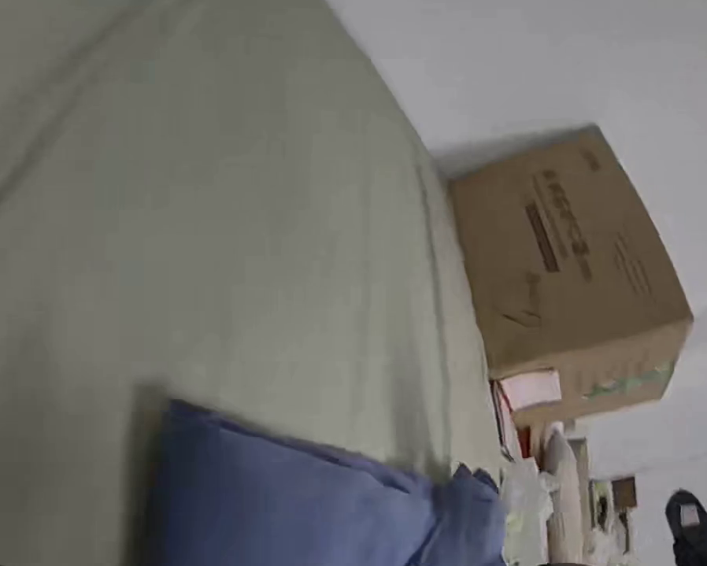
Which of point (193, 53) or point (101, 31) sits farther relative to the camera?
point (193, 53)

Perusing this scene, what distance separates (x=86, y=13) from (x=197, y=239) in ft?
0.492

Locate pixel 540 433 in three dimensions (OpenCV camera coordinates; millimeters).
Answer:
(665, 488, 1422)

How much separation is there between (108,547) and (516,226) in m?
1.164

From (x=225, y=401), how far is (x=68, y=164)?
0.416ft

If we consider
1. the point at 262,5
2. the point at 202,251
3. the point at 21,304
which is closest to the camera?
the point at 21,304

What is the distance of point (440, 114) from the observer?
3.716 ft

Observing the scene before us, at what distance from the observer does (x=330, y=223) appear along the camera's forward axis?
0.380m

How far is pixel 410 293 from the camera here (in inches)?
21.06

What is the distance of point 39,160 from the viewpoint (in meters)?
0.144

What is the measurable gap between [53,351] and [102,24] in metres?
0.193

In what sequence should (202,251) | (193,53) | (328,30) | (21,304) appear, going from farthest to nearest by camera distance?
1. (328,30)
2. (193,53)
3. (202,251)
4. (21,304)

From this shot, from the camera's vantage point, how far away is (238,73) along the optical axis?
0.330 meters

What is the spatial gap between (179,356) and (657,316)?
3.297ft

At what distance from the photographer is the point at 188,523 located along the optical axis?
0.133m

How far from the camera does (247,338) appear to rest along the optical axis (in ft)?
0.737

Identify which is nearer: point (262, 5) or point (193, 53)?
point (193, 53)

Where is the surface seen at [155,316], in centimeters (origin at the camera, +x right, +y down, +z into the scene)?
(-8.2, 1.2, 17.3)

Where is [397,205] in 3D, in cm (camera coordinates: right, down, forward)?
(6.4, -11.1, 63.2)

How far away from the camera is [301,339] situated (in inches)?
10.72

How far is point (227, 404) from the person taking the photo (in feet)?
0.634

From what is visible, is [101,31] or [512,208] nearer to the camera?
[101,31]

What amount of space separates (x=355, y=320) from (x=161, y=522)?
0.243 m
